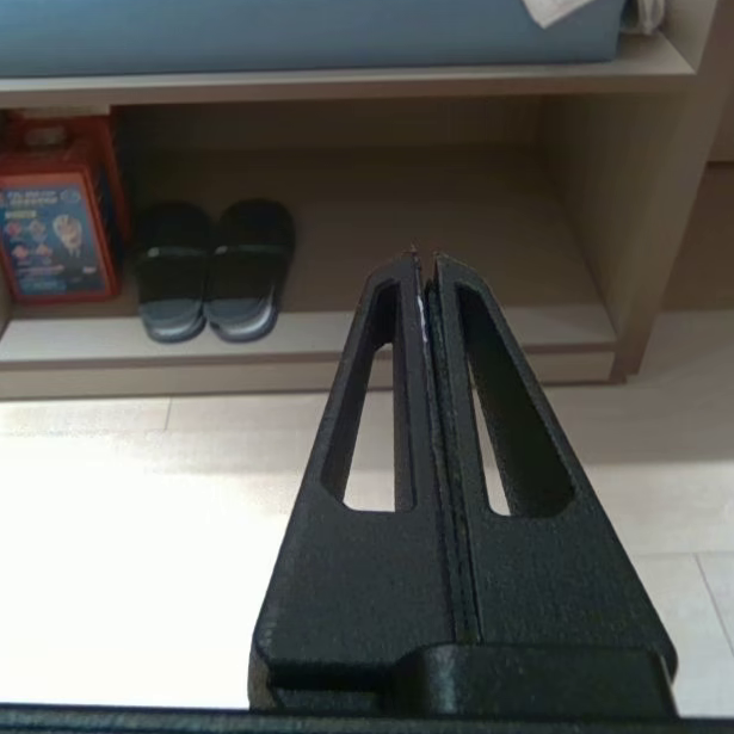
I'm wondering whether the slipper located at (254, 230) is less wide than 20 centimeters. yes
